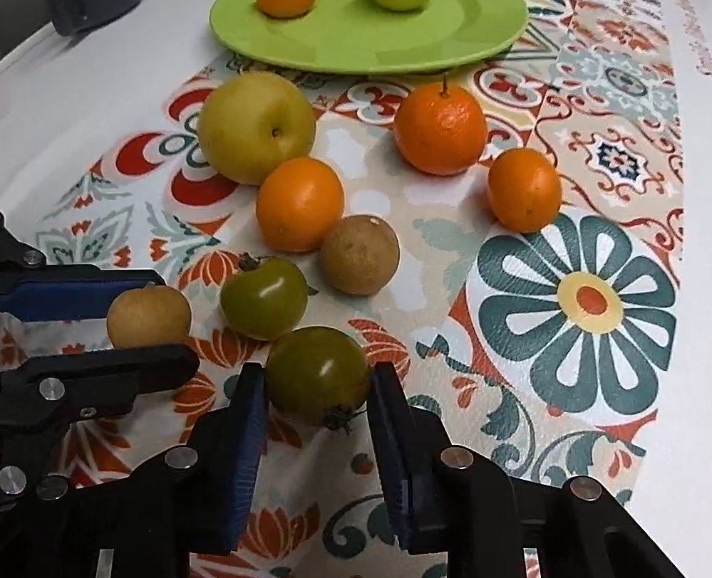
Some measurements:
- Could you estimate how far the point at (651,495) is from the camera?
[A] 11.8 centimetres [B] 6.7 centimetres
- A
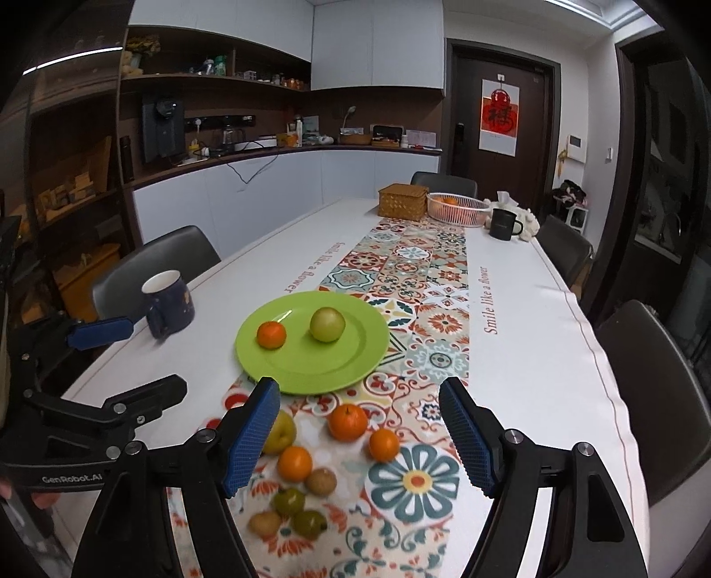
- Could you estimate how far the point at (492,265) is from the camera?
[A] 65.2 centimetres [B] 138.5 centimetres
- A
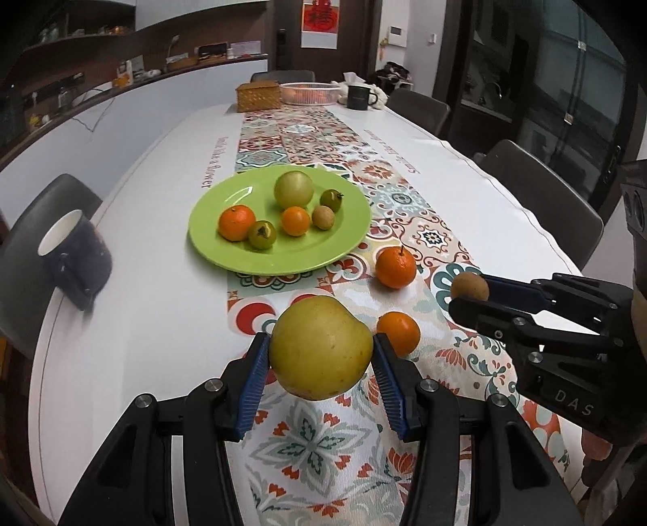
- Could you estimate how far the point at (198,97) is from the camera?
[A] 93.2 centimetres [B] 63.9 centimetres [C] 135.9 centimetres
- C
